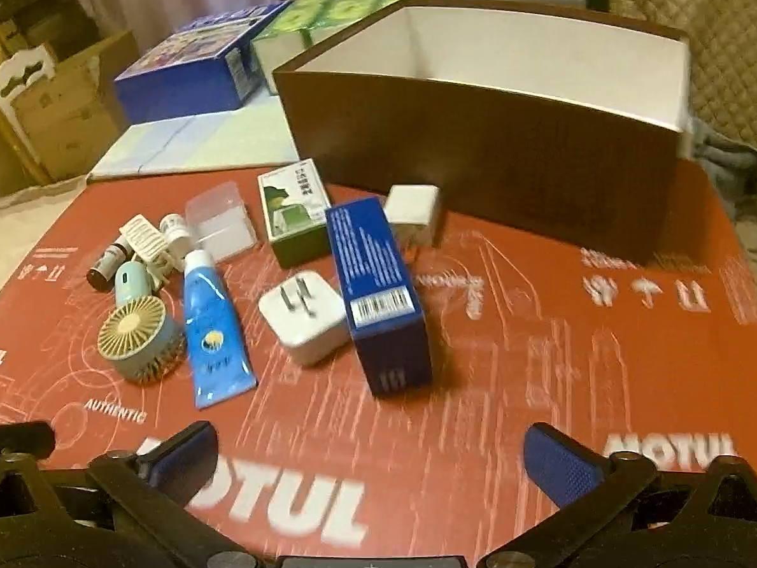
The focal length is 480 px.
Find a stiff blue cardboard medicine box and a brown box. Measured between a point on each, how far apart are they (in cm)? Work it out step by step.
Stiff blue cardboard medicine box: pixel (380, 298), depth ≈ 25.4 cm
Brown box: pixel (547, 120), depth ≈ 27.6 cm
Difference across the image ≈ 16.0 cm
Depth difference = 27.6 - 25.4 = 2.2 cm
Straight-line distance = √(difference across the image² + depth difference²) = √(16.0² + 2.2²) = 16.2 cm
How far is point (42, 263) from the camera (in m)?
0.485
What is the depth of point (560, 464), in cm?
10.5
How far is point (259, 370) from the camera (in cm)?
32.1
